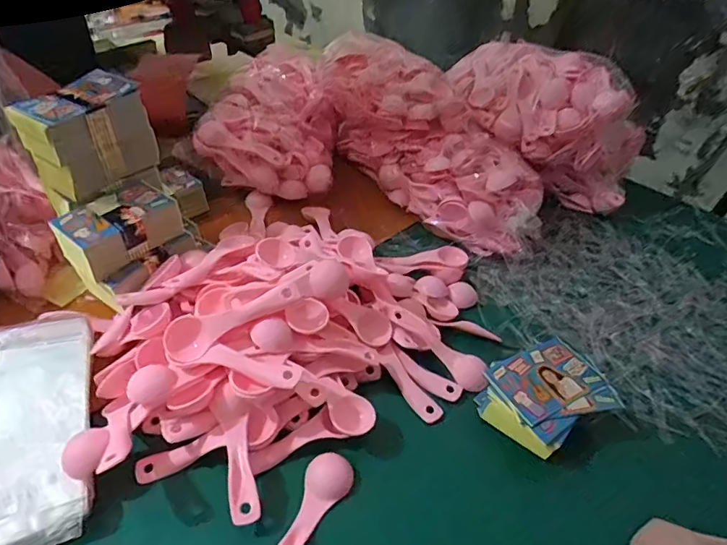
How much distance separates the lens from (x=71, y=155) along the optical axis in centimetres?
41.6

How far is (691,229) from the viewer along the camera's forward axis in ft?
2.093

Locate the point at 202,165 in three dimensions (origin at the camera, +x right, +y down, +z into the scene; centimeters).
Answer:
(-21.1, -14.1, 63.4)

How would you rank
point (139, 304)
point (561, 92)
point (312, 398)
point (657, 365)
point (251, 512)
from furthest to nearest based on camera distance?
1. point (561, 92)
2. point (657, 365)
3. point (139, 304)
4. point (312, 398)
5. point (251, 512)

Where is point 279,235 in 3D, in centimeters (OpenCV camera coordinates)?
(-9.7, -4.3, 56.0)

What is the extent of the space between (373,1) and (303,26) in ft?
1.150

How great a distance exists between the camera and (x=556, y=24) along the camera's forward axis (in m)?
1.173

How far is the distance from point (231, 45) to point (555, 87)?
1.994ft

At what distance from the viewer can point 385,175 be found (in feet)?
2.175

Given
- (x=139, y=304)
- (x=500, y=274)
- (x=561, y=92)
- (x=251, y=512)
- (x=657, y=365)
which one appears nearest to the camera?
(x=251, y=512)

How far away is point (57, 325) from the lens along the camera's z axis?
0.429 metres

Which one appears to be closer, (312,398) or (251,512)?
(251,512)

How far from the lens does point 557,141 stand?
2.061ft

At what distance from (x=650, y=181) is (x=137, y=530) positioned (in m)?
1.245

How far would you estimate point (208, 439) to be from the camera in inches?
14.93

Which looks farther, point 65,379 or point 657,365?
point 657,365

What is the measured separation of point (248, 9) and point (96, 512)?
0.843 m

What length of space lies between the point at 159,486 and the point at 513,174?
1.635 ft

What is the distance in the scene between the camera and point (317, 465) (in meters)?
0.382

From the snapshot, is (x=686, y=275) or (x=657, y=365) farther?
(x=686, y=275)

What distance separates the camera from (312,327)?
42.0 centimetres

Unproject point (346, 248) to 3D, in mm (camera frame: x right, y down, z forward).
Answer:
(-18, -26, 515)

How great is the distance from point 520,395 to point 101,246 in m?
0.375
